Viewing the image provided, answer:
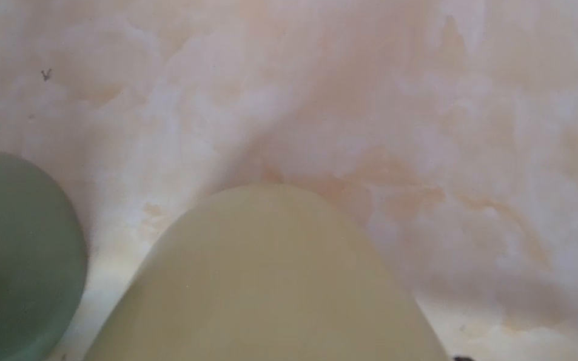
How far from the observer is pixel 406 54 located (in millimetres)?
149

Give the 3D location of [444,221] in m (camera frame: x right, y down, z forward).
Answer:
(0.053, 0.013, 0.145)

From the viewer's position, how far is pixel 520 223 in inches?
5.68

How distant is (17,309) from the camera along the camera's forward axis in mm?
112

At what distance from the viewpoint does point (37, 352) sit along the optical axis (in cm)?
13.3

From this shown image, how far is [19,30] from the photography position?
0.15 m

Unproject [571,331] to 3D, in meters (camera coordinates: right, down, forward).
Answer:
(0.092, 0.046, 0.142)

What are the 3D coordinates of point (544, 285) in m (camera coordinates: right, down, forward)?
(0.084, 0.032, 0.143)

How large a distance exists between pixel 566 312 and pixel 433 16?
104 mm

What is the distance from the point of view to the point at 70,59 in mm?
153

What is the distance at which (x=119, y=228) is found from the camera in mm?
149

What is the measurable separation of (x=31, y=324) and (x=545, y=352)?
0.16 metres

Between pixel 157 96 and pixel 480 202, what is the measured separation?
12.1cm

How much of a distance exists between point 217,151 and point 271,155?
0.066 feet

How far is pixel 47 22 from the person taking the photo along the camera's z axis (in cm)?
15.4

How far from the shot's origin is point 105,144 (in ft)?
0.49

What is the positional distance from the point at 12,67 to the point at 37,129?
0.03 metres

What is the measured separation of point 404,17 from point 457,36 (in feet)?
0.06
